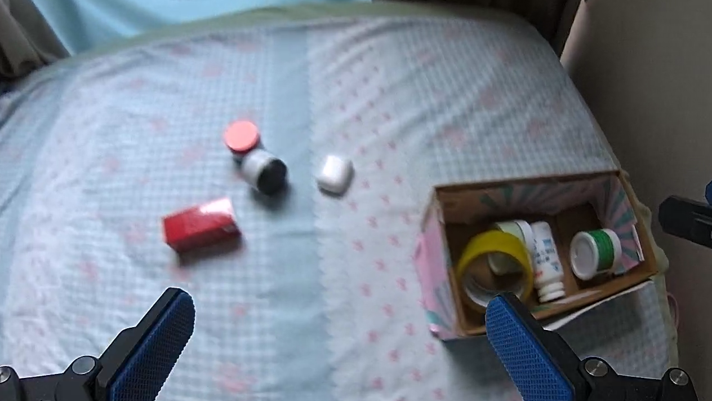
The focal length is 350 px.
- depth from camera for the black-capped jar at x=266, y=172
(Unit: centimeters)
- 46.8 cm
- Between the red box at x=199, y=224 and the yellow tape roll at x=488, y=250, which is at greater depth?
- the red box
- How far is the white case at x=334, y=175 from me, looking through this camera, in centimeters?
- 49.6 cm
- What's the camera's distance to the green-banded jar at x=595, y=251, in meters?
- 0.370 m
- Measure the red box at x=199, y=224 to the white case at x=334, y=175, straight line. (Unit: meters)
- 0.202 m
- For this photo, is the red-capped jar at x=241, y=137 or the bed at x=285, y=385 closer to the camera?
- the bed
